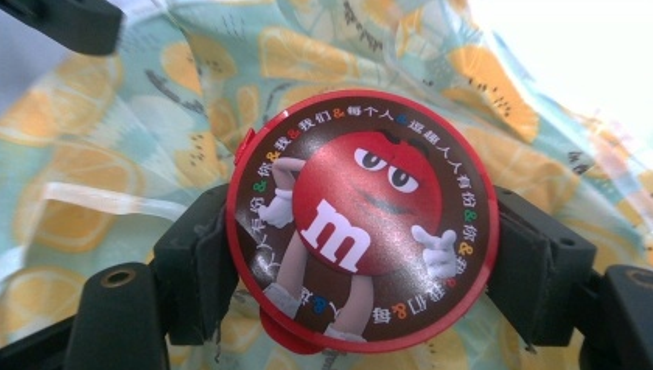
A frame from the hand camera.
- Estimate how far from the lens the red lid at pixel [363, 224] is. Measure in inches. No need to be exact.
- approximately 3 inches
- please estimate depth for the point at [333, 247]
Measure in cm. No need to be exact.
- approximately 8 centimeters
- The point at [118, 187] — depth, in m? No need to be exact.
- approximately 0.11 meters
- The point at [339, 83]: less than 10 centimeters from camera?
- no
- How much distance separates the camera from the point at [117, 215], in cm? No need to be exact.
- approximately 11 centimeters
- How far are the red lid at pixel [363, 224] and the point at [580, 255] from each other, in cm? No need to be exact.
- approximately 4 centimeters
